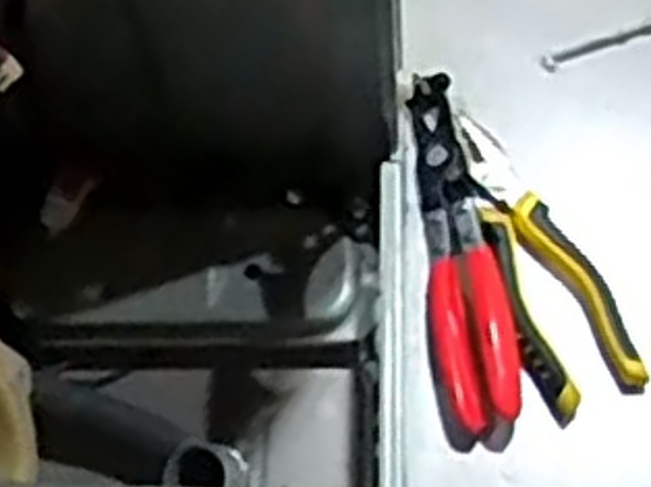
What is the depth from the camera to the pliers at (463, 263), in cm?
74.4
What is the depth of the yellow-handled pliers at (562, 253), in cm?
74.6
